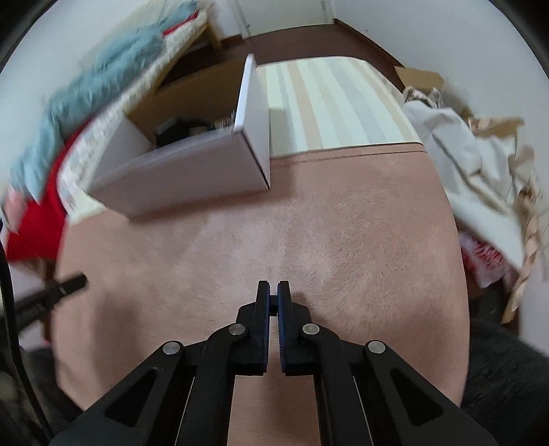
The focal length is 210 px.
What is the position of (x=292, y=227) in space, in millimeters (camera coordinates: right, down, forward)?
(14, -4, 159)

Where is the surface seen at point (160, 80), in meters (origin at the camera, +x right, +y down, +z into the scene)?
(-0.501, -0.678, 0.655)

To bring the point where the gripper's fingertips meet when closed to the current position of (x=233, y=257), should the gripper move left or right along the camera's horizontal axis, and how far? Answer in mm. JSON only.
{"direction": "left", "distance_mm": 32}

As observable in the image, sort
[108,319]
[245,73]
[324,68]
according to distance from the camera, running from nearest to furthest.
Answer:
[245,73]
[108,319]
[324,68]

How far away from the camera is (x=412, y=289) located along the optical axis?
0.122 meters

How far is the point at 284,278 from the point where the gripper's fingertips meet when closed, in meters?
0.020

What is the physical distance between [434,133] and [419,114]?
74mm

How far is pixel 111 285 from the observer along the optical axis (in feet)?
0.609

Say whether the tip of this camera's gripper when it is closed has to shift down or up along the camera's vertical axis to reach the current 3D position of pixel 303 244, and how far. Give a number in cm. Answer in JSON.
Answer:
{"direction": "up", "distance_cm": 2.8}

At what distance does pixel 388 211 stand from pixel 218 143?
13.1 centimetres

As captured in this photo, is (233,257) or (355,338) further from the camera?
(233,257)

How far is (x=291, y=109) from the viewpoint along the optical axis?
8.14 inches

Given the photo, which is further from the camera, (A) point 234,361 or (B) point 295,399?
(B) point 295,399

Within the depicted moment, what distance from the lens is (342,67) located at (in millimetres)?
225

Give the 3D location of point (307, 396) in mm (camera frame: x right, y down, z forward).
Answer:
(24, 113, 114)

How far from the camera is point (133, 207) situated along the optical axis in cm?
18.9

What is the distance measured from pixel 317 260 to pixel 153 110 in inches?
9.81

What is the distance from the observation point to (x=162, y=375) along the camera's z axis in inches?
1.87

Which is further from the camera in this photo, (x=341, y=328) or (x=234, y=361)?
(x=341, y=328)

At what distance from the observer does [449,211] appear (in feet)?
0.433

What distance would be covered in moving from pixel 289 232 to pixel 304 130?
10.8cm

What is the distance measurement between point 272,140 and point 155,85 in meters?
0.825

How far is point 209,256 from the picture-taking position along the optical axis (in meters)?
0.168

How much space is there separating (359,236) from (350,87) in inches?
7.63

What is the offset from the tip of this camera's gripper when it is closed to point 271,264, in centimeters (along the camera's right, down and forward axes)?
(-0.2, -1.4, 2.4)

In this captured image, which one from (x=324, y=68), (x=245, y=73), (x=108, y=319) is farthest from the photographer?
(x=324, y=68)

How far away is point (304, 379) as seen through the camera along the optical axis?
11.9 centimetres
